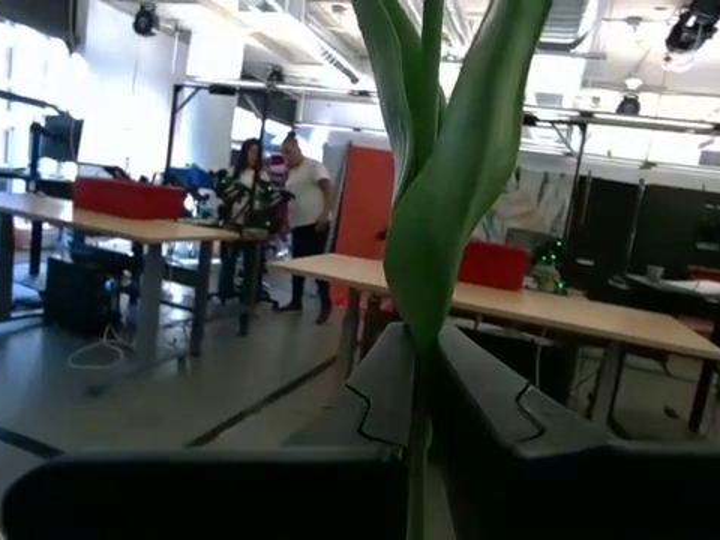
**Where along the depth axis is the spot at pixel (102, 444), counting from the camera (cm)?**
207.6 cm

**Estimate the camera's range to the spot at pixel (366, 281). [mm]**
2076 mm

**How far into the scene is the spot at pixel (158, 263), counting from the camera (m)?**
2.765 m

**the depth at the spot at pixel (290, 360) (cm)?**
331.6 cm

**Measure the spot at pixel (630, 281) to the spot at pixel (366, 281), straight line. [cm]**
164.0 cm

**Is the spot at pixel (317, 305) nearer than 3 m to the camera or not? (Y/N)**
N

